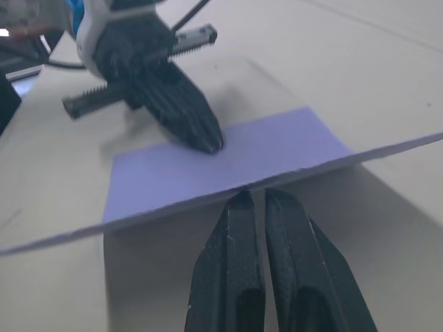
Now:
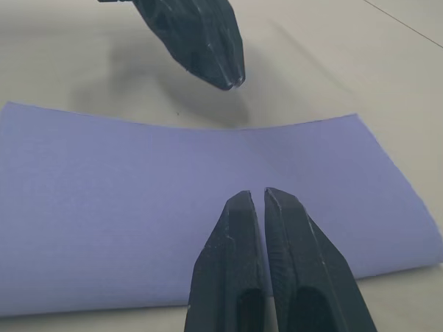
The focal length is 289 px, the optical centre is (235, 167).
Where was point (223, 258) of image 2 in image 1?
on the gripper
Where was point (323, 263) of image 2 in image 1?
on the gripper
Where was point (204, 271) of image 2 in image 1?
on the gripper
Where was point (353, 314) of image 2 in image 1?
on the gripper
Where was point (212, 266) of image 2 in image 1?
on the gripper
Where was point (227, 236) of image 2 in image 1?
on the gripper
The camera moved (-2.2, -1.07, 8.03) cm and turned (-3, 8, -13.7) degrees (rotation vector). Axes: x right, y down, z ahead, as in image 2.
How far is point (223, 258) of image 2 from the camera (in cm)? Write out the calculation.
Same point in image 1: it moves with the camera, so can't triangulate
Depth ≈ 6.5 cm
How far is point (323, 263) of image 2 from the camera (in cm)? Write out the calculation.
Same point in image 1: it moves with the camera, so can't triangulate
Depth ≈ 6.3 cm
